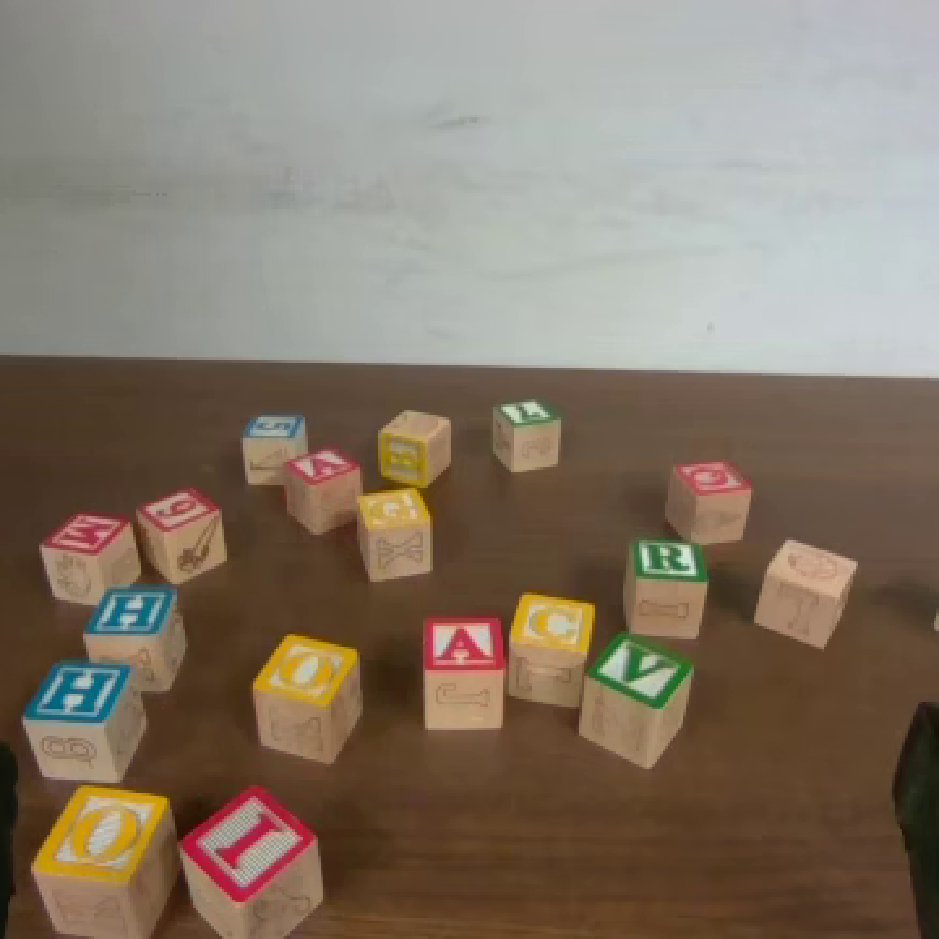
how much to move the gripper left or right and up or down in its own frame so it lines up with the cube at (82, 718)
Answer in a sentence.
Move the gripper 11.7 cm to the left and 12.9 cm down.
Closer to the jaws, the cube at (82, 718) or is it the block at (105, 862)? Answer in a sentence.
The block is nearer.
